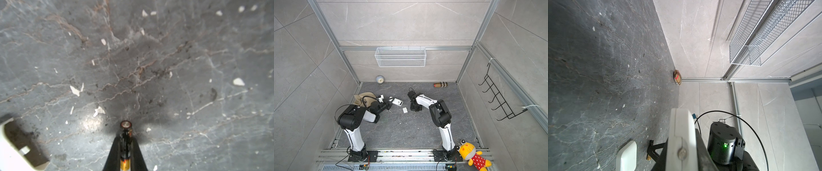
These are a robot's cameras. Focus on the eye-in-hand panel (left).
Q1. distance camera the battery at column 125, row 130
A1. Around 89 mm.

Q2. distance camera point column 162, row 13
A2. Around 68 mm.

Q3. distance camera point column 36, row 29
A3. Around 63 mm.

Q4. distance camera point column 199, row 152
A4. Around 107 mm.

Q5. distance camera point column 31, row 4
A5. Around 59 mm.

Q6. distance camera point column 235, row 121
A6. Around 99 mm.

